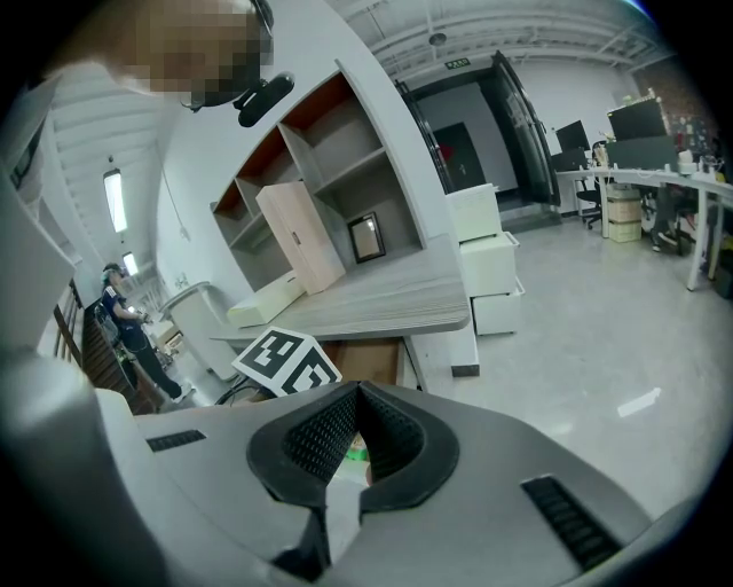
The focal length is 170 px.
Q: The point at (450, 294) — depth?
Options: 0.209 m | 0.500 m | 0.773 m | 0.323 m
A: 0.209 m
Q: Depth of the point at (213, 315) from the viewer?
Options: 2.242 m | 0.561 m | 1.122 m
A: 1.122 m
Q: Looking at this photo, is the point at (373, 320) or the point at (257, 355) farther from where the picture was taken?
Options: the point at (373, 320) | the point at (257, 355)
A: the point at (373, 320)
Q: Which one's further back, the point at (207, 364) or the point at (357, 225)?
Options: the point at (357, 225) | the point at (207, 364)
A: the point at (207, 364)
